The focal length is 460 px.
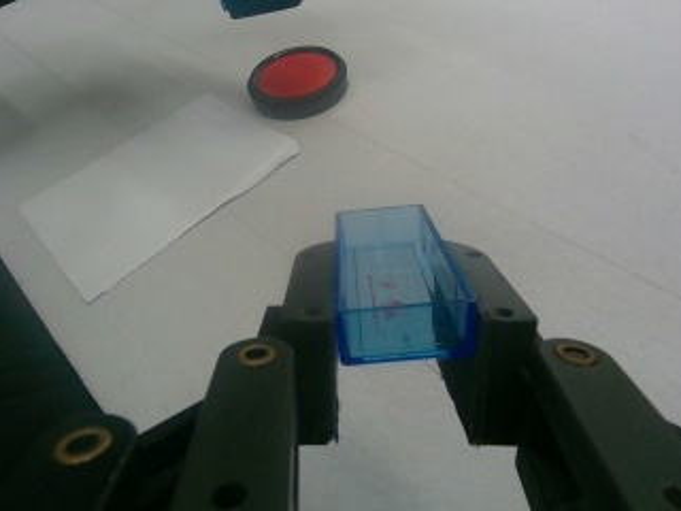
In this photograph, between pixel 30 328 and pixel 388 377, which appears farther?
pixel 30 328

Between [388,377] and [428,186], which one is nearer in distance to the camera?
[388,377]

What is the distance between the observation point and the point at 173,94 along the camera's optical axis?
0.347 meters

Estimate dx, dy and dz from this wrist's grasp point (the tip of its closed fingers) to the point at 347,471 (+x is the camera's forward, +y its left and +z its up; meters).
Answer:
(0.060, 0.007, -0.074)

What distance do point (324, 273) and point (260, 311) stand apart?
5.25 inches

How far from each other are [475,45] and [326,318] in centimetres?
31.3

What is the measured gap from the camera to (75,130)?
0.336 m

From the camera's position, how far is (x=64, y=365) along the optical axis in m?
0.223

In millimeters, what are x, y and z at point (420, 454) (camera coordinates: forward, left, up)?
(172, -30, -74)

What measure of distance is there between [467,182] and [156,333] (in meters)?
0.177

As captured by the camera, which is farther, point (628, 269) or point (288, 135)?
point (288, 135)

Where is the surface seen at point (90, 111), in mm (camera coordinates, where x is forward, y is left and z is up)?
(348, 188, 108)

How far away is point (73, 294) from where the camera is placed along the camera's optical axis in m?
0.244

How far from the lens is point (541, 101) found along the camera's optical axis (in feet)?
0.924

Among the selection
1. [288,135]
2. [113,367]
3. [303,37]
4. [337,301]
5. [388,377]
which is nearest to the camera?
[337,301]

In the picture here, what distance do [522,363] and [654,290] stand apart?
161 millimetres

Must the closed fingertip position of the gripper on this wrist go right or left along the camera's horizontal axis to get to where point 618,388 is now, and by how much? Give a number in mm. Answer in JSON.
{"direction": "right", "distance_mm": 28}

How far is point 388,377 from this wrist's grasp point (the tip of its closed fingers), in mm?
91

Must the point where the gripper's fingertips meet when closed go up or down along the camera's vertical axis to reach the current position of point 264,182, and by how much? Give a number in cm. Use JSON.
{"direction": "up", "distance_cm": 5.0}

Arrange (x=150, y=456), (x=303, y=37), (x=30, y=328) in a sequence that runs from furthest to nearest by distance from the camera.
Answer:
(x=303, y=37) → (x=30, y=328) → (x=150, y=456)

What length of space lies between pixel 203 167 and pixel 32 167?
0.420 ft

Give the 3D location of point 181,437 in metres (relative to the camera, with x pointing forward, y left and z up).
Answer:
(0.065, 0.022, -0.026)

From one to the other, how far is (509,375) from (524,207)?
17.7 centimetres

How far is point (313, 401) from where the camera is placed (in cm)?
7.8

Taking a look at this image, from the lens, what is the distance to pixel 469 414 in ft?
0.262

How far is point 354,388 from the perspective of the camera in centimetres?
19.1

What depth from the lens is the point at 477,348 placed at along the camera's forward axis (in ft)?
0.250
